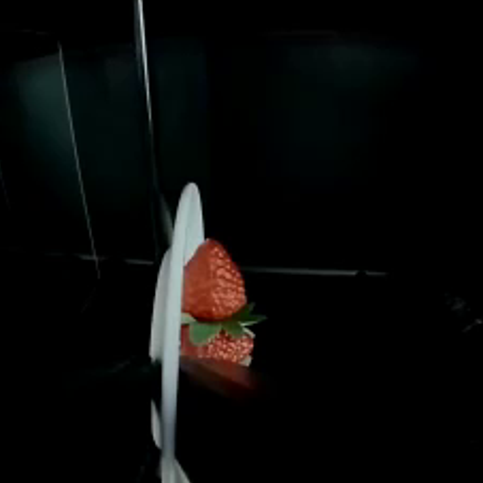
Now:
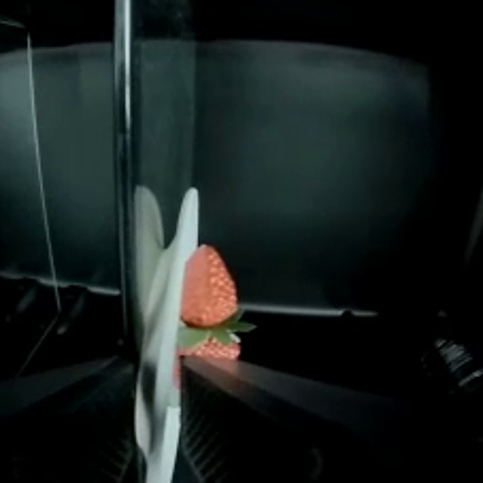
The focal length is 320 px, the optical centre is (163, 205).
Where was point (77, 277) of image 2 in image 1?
[114, 252]
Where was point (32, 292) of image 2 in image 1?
[75, 266]
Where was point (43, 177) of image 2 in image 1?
[80, 164]
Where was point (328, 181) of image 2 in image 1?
[333, 151]
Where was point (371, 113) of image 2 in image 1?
[368, 87]
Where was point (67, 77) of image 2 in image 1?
[94, 73]
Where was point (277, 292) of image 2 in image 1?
[293, 256]
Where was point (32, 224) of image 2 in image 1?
[72, 206]
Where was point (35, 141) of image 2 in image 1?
[70, 132]
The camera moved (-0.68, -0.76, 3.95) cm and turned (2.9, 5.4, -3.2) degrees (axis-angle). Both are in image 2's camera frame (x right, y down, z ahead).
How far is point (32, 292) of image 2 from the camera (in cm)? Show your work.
Same point in image 1: (75, 266)
Lens distortion: too large to triangulate
Estimated depth: about 34.5 cm
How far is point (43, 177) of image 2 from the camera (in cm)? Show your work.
Same point in image 1: (80, 164)
Lens distortion: small
Corrected for the turn = (80, 164) rotated by (-2.9, -5.4, 3.2) degrees = (50, 174)
Parallax in x = 50 - 43 = 7 px, too small to triangulate
Estimated depth: about 30.2 cm
